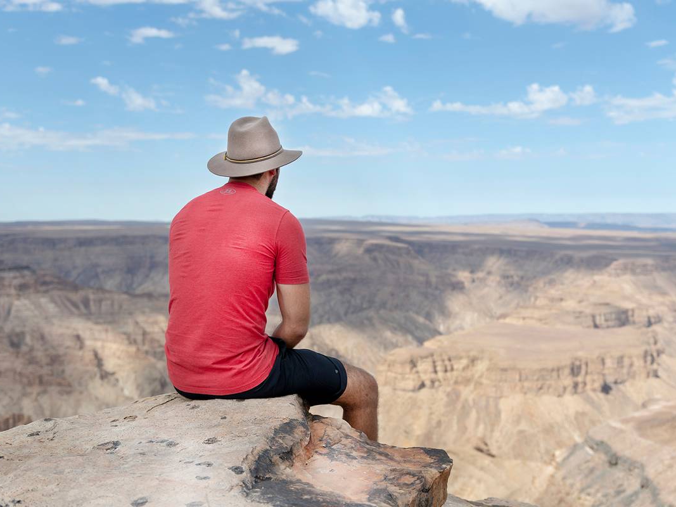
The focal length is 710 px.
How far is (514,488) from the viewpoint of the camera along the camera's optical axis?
3834 cm

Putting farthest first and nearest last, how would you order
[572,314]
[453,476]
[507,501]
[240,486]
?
1. [572,314]
2. [453,476]
3. [507,501]
4. [240,486]

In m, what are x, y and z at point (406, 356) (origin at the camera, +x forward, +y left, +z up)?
(58.31, -5.66, -8.49)

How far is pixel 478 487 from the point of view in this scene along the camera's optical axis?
37957 millimetres

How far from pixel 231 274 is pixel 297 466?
1241 mm

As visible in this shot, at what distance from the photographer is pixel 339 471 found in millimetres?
4209

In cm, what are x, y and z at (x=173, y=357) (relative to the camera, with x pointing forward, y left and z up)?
(484, 110, -70)

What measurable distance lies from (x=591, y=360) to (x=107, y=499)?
58555 millimetres

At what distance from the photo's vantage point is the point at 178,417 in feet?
15.6

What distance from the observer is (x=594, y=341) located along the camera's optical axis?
2416 inches

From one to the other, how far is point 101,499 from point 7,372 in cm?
5434

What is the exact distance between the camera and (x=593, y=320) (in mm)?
75604

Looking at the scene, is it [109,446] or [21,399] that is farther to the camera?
[21,399]

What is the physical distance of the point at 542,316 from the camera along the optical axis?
73.0 metres

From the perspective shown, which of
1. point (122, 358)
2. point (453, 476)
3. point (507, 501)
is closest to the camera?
point (507, 501)

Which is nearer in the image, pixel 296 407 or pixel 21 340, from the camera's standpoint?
pixel 296 407

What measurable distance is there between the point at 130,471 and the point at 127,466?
0.29ft

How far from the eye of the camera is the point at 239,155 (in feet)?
16.2

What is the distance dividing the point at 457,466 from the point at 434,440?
11.3 m

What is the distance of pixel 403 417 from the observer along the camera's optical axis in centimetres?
5477

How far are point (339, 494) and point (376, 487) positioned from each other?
0.25 meters

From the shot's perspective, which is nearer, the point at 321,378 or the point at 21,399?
the point at 321,378

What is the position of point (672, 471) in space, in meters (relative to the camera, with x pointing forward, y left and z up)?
(25.97, -12.53, -8.16)
